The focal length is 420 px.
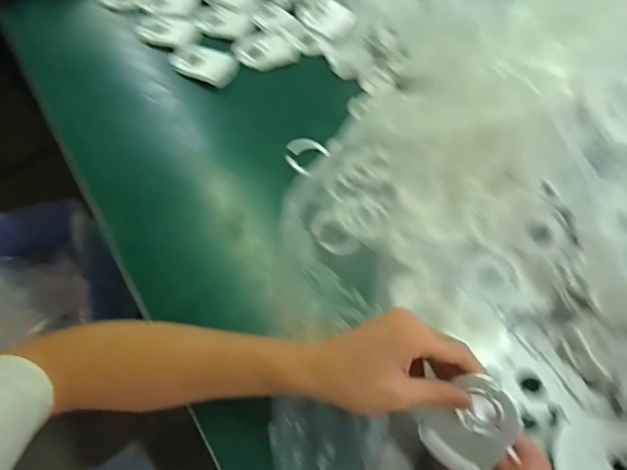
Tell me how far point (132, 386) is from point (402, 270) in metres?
0.27

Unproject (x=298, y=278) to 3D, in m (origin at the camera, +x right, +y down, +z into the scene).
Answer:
(-0.017, 0.046, 0.443)

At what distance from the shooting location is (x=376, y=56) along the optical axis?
61.9 centimetres

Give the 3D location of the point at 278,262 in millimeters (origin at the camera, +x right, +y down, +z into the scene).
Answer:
(-38, 30, 454)

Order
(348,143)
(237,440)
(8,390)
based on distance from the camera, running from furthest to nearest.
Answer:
(348,143), (237,440), (8,390)

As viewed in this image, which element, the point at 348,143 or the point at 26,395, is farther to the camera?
the point at 348,143

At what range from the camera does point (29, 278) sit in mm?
1108

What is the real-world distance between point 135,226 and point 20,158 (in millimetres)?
1005

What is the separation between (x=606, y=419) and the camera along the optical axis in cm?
39.4

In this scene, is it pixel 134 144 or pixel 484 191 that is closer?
pixel 484 191

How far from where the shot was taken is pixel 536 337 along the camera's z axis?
16.89 inches

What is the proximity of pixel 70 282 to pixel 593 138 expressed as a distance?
119.9 cm

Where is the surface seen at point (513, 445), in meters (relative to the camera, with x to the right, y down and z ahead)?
(0.144, 0.152, 0.306)

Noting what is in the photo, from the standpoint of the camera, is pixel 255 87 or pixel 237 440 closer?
pixel 237 440

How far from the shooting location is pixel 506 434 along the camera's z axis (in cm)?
29.6

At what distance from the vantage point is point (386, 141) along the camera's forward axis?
0.51 m

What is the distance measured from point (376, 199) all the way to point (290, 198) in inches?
3.96

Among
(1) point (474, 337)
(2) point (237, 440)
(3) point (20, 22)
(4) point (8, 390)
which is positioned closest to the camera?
(4) point (8, 390)

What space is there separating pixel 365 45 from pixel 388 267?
0.37m

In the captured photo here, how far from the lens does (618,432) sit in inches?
15.12

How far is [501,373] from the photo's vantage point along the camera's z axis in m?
0.39

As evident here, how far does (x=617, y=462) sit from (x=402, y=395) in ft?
0.76

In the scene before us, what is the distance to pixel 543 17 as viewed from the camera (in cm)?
48.3
